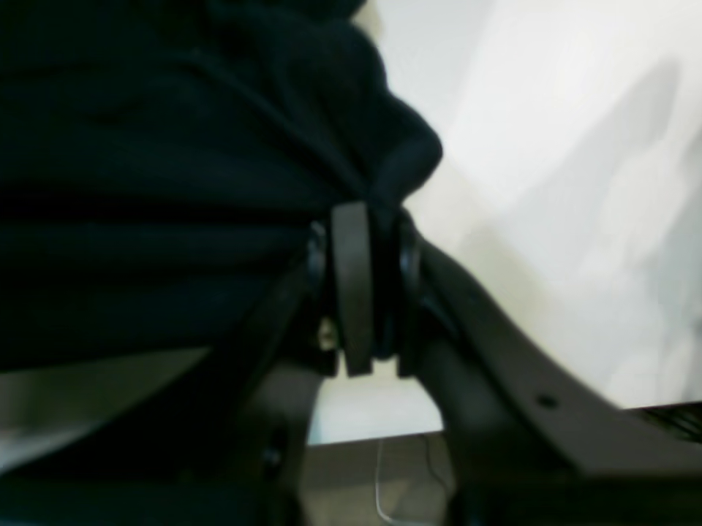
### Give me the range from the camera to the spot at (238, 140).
Looks like 14.5 centimeters.

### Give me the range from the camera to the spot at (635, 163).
Looks like 20.8 centimeters.

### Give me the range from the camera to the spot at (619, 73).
Looks like 20.4 centimeters.

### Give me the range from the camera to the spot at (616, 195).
Looks like 20.7 centimeters.

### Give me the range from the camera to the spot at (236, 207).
Looks like 14.2 centimeters.

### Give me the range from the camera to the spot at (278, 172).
Looks like 14.4 centimeters.

